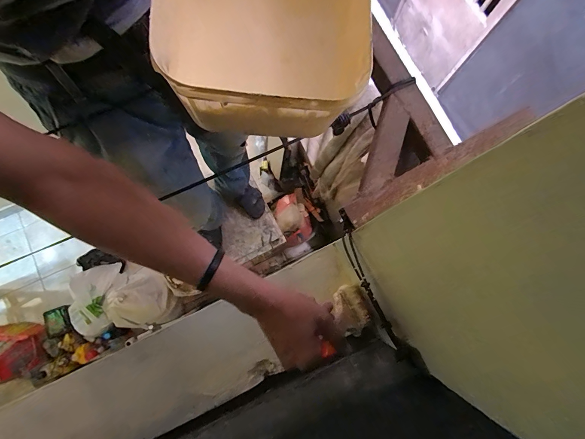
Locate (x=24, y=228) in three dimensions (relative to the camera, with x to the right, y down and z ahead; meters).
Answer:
(-2.019, 0.070, 2.197)

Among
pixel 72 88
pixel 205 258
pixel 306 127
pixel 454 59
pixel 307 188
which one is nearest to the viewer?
pixel 306 127

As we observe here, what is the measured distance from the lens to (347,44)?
22.2cm

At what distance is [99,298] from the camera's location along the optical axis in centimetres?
182.9

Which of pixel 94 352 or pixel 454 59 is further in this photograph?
pixel 454 59

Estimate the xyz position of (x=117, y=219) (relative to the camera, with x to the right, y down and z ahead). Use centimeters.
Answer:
(-17.6, 0.0, 29.4)

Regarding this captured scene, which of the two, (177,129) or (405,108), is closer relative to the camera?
(405,108)

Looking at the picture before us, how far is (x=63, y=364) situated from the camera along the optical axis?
71.55 inches

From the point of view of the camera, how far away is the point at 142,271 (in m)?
1.884

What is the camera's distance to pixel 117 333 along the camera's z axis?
180.3 cm

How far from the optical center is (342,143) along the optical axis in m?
0.907

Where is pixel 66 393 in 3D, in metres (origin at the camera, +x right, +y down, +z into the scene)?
(-0.461, 0.356, 0.597)

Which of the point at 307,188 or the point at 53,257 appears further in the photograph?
the point at 53,257

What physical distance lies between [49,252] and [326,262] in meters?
2.538

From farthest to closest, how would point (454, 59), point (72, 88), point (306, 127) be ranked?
point (454, 59) > point (72, 88) > point (306, 127)

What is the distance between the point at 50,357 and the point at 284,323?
89.36 inches

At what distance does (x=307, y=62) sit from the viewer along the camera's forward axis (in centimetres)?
24.3

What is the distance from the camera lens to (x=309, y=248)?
214.0cm

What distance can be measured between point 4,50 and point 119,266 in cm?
190.9

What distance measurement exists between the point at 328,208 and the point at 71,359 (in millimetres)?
1852

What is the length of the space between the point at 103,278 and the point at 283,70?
6.830ft

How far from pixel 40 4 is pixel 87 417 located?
2.271 ft

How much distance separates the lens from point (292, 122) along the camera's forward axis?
217 millimetres
